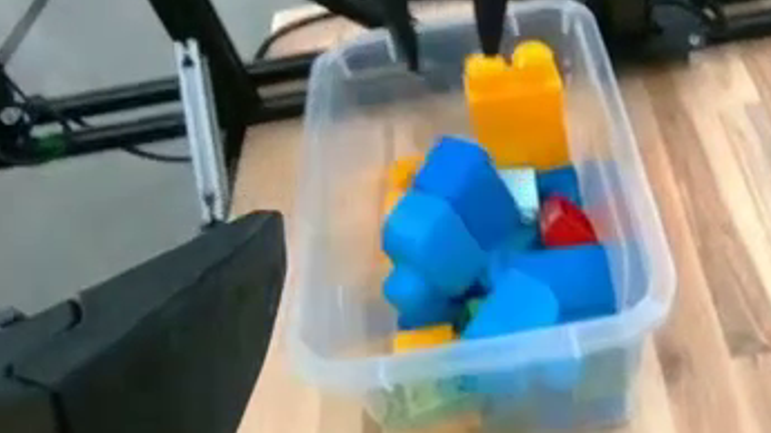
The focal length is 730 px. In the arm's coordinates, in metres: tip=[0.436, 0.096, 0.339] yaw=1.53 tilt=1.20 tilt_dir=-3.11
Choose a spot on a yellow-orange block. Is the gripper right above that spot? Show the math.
Yellow-orange block: at (519, 106)
Where the gripper would land: below the picture
Error right in the picture ~ -0.027 m
Error up in the picture ~ 0.303 m
Picture right, in the arm's axes = (cos(yaw), sin(yaw)) = (cos(1.53), sin(1.53)) = (0.041, 0.999)
Picture up, in the arm's axes = (-sin(yaw), cos(yaw)) = (-0.999, 0.041)
Move = error right * picture right + error up * picture up = -0.027 * (0.041, 0.999) + 0.303 * (-0.999, 0.041) = (-0.304, -0.015) m
Goal = tip + move = (0.436, 0.096) + (-0.304, -0.015) = (0.132, 0.081) m
Distance to move = sqrt((-0.304)**2 + (-0.015)**2) = 0.304 m
Lined up (within 0.02 m)? 0.304 >= 0.02, so no
